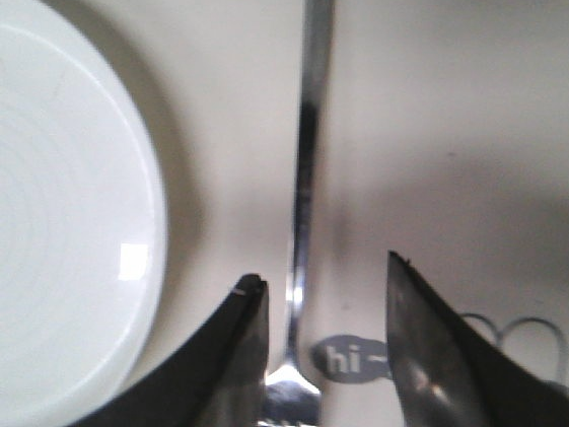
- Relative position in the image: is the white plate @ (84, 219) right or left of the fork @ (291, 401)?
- Left
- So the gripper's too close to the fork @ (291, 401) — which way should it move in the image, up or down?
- Up
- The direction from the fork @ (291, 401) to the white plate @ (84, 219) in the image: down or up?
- Up
